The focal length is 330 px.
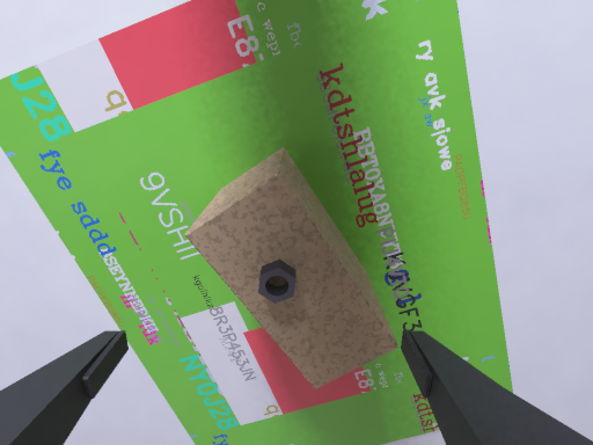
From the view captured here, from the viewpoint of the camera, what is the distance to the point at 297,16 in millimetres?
188

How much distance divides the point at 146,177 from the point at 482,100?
224 mm

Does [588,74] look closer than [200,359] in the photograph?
Yes

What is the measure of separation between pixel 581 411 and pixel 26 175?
50.0 centimetres

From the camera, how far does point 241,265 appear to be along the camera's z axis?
0.496 ft

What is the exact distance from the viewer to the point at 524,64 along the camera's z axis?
20.0 cm

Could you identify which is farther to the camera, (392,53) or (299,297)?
(392,53)

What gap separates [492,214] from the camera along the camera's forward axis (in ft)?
0.767

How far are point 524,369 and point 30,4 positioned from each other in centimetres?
44.3

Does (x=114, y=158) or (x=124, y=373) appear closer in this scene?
(x=114, y=158)

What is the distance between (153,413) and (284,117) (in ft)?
0.933

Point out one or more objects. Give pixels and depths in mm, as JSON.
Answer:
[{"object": "nut", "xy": [273, 290], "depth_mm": 151}, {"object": "box", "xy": [324, 290], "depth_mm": 156}]

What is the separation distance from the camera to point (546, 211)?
0.233 m

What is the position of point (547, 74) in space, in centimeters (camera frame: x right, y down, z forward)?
(15.5, -9.2, 20.2)

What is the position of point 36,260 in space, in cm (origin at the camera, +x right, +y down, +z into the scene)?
(-19.3, 2.8, 24.2)

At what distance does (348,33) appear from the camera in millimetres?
191

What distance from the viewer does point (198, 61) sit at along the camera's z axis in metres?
0.195

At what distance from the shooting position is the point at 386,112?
0.679 feet
